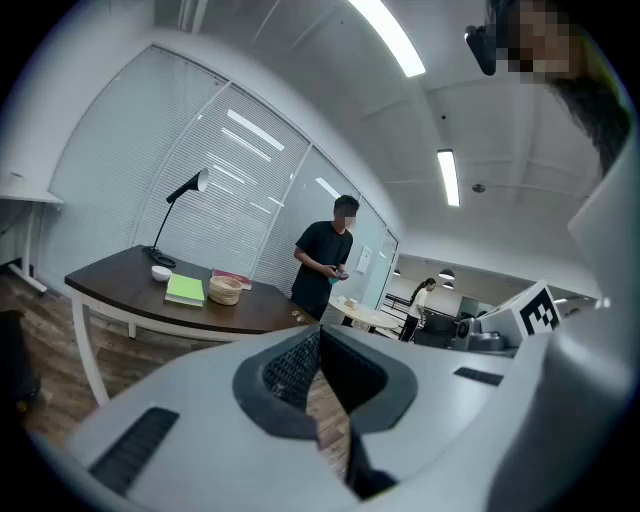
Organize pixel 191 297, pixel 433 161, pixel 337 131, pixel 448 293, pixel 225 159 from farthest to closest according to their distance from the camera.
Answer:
pixel 448 293 → pixel 433 161 → pixel 337 131 → pixel 225 159 → pixel 191 297

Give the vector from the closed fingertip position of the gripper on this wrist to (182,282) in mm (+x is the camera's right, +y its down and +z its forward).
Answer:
(-650, 79, 446)

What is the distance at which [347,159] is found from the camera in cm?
191.1

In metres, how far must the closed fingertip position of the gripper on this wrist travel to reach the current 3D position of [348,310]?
1.669

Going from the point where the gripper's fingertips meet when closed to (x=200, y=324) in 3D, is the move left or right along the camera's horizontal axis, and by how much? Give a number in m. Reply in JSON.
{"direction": "left", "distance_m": 0.418}

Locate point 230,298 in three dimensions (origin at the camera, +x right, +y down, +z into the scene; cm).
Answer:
(-42.4, 21.0, 64.0)

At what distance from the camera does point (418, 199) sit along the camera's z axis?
10.597 ft

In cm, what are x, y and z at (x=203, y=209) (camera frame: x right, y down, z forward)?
(-93.1, -35.9, 100.7)

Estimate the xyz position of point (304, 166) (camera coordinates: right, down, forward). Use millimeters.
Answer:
(-171, -970, 1522)

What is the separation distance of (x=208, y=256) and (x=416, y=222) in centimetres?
427.4

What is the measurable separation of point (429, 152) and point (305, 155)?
7.388 ft

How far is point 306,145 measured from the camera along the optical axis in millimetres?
1474

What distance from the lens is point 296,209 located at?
5.130 ft

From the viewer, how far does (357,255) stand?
2.419 m

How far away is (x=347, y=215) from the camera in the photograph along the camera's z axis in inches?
49.49

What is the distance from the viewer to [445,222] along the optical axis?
2.991m

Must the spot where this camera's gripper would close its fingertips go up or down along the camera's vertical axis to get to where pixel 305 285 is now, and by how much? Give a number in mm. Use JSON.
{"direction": "down", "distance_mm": 221}

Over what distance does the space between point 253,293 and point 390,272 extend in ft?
10.936

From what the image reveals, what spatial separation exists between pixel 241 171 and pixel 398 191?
3.179m

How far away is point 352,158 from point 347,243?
1.425 m

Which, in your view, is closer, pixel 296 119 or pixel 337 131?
pixel 296 119

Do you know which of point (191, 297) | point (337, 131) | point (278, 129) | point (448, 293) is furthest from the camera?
point (448, 293)

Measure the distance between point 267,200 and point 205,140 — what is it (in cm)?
76.2

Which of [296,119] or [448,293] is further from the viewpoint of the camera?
[448,293]

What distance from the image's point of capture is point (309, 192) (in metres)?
1.625

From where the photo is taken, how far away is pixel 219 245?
1143 mm

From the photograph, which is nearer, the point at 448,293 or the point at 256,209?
the point at 256,209
